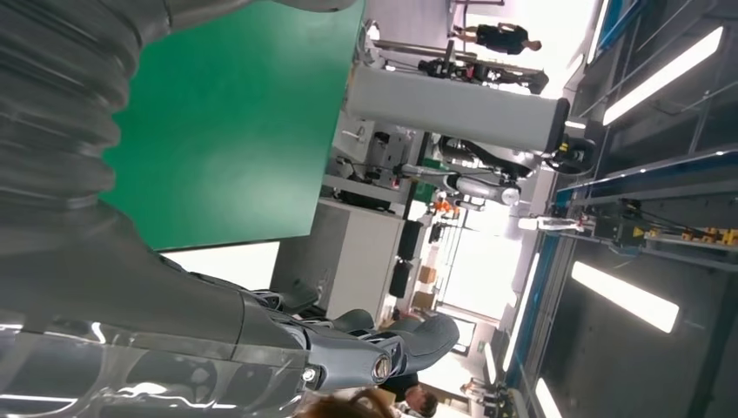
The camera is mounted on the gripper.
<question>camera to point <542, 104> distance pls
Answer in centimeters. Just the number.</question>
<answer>136.2</answer>
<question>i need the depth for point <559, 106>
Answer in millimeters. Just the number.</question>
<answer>1360</answer>
